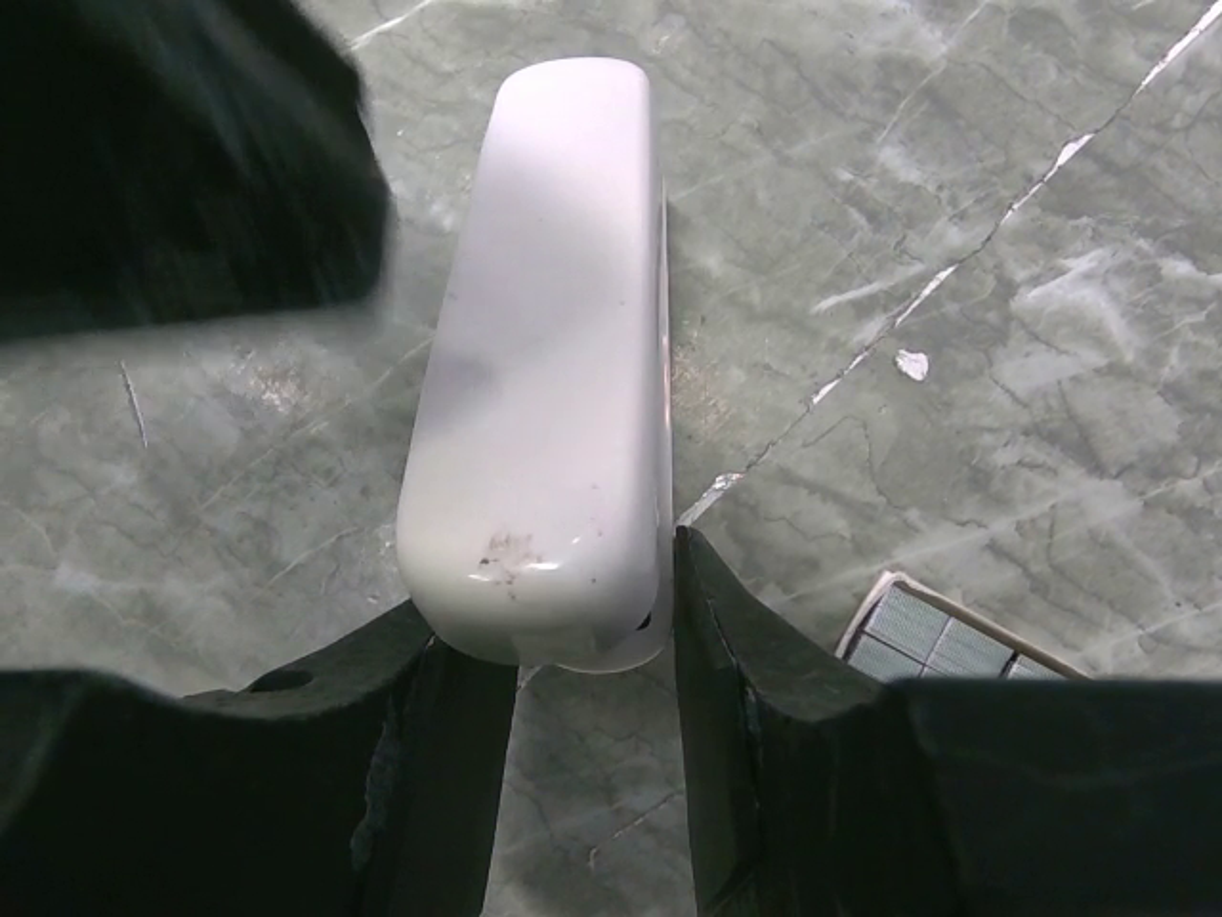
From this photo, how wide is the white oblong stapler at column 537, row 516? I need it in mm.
30 millimetres
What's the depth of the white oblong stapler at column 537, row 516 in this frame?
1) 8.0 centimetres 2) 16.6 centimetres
1
